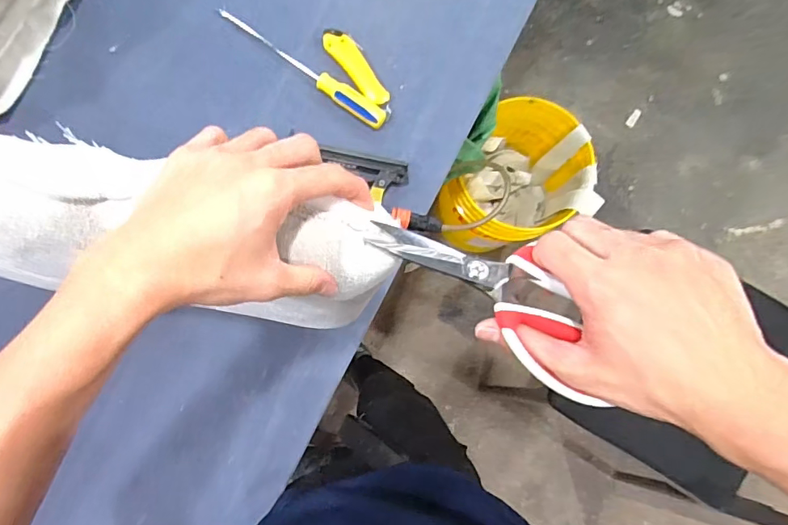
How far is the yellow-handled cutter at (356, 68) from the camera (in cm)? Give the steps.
Edges: (326, 30), (388, 104)
Physical size parallel to the image plane ≈ 14.3 cm
Size in pixels = √((388 - 326)² + (104 - 30)²) = 97 px
Focal length ≈ 490 px
Depth = focal length × physical size / size in pixels = 490 × 14.3 / 97 = 72.2 cm
